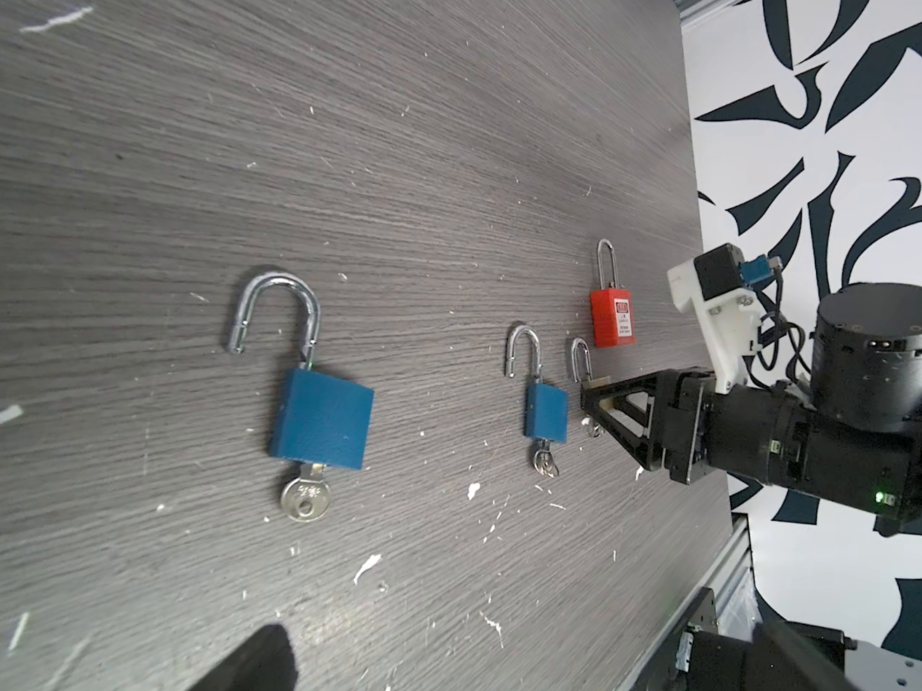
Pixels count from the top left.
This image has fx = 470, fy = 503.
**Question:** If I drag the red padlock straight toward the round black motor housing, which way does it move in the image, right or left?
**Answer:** right

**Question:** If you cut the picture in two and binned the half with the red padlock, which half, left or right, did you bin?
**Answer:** right

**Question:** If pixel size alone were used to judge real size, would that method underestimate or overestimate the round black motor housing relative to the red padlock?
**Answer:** overestimate

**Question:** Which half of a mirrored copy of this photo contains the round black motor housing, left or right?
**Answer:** left

